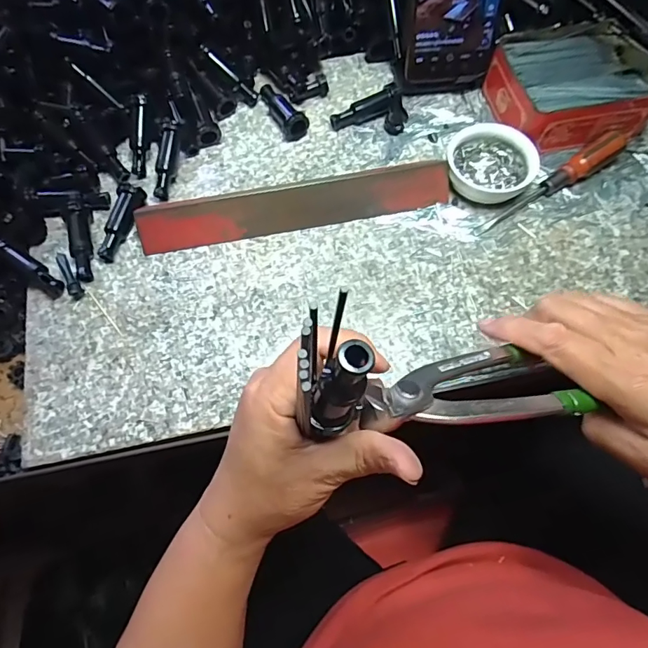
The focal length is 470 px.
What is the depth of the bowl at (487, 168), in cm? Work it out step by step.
Edge pixels: (447, 163), (540, 163)
Actual size across the line of sight ≈ 7.9 cm
Size in the image = 540 − 447 = 93 px
Depth = focal length × actual size / size in the image = 470 × 7.9 / 93 = 39.9 cm
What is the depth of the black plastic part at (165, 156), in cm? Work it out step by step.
Edge pixels: (172, 120), (160, 201)
Actual size across the line of sight ≈ 7.2 cm
Size in the image = √((172 − 160)² + (201 − 120)²) = 82 px
Depth = focal length × actual size / size in the image = 470 × 7.2 / 82 = 41.3 cm
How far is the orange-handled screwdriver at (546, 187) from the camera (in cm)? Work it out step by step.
Edge pixels: (477, 233), (629, 133)
Actual size across the line of sight ≈ 15.2 cm
Size in the image = √((629 − 477)² + (233 − 133)²) = 182 px
Depth = focal length × actual size / size in the image = 470 × 15.2 / 182 = 39.3 cm
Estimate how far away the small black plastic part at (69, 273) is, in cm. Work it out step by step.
Edge pixels: (58, 253), (79, 299)
Actual size across the line of sight ≈ 4.1 cm
Size in the image = √((79 − 58)² + (299 − 253)²) = 51 px
Depth = focal length × actual size / size in the image = 470 × 4.1 / 51 = 37.8 cm
